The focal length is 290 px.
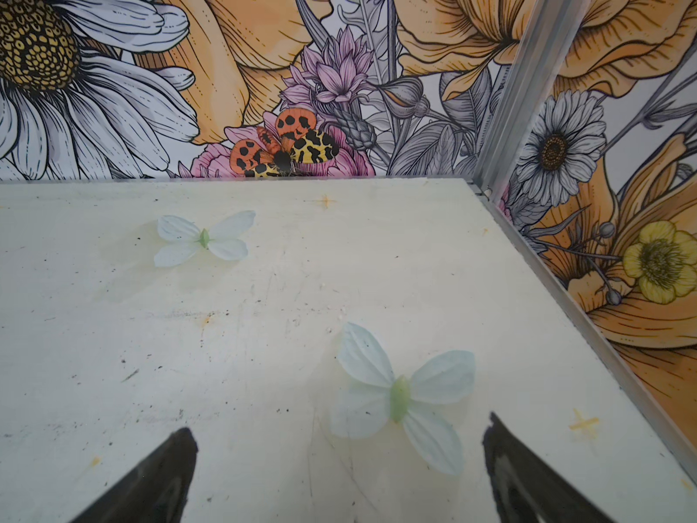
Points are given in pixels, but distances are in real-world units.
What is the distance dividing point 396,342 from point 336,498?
0.11 m

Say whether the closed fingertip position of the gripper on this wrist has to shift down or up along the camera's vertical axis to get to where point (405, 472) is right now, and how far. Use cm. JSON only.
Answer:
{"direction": "down", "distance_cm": 6.2}

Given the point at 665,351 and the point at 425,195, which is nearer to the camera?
the point at 665,351

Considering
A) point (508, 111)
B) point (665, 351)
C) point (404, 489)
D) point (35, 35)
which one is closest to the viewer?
point (404, 489)

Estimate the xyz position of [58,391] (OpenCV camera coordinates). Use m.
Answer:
(-0.195, 0.081, 0.185)

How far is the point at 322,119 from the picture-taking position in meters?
0.40

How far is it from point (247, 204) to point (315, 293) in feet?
0.52

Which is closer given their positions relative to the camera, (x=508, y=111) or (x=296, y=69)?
(x=296, y=69)

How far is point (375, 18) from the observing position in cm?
33.7

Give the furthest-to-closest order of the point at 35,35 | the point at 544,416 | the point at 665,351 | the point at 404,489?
the point at 35,35 > the point at 665,351 > the point at 544,416 > the point at 404,489

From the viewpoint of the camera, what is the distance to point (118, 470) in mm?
157

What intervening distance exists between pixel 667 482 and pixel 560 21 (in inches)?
16.05

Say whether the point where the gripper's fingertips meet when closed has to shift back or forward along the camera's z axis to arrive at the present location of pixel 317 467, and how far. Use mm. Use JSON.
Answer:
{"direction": "forward", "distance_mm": 74}

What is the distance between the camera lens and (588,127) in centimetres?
32.5

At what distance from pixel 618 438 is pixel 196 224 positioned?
396 mm

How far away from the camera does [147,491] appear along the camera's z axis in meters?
0.07

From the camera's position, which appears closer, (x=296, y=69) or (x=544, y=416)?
(x=544, y=416)

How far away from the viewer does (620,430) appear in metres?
0.20

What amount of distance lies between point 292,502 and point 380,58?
1.355ft

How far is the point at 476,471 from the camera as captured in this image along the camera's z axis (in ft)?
0.56

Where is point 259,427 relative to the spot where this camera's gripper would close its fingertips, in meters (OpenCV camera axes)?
(-0.053, 0.044, 0.088)

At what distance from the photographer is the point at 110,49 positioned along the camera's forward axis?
319 mm

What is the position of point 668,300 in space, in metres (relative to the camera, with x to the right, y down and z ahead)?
(0.271, 0.031, 0.253)

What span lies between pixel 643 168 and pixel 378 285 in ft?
0.84

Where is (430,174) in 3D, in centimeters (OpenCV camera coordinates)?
(12.8, -12.6, 47.1)

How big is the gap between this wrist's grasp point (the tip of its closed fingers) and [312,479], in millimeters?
96

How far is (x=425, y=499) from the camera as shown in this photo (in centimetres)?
15.9
